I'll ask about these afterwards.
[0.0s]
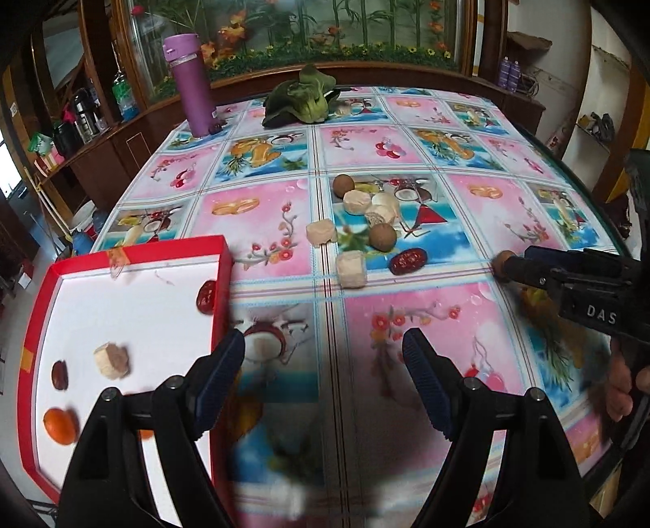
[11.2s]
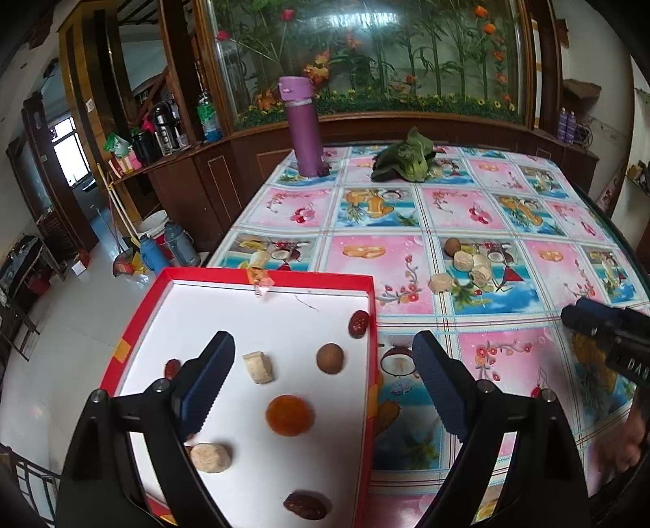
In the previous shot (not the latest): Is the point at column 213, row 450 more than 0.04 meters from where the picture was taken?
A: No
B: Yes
B

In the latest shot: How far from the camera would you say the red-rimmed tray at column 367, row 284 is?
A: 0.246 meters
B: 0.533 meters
A

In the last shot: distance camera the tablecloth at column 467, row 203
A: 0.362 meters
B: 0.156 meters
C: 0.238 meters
A

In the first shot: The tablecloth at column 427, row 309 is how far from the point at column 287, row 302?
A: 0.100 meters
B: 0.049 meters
A

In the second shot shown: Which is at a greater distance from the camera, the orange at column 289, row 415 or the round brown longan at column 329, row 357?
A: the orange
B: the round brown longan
B

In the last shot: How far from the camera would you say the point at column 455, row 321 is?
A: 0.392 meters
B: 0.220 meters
B

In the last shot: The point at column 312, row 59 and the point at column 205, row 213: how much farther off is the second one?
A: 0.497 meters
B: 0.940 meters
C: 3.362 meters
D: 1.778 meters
A

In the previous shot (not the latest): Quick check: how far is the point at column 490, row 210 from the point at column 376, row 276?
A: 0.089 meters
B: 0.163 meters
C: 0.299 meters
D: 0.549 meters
B

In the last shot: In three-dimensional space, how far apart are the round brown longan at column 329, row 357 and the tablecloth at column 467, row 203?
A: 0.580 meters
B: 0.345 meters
B

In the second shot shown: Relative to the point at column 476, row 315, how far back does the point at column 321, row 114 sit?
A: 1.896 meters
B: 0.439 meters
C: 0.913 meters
C

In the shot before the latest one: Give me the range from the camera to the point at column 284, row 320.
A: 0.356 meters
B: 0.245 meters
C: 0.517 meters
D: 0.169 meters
D

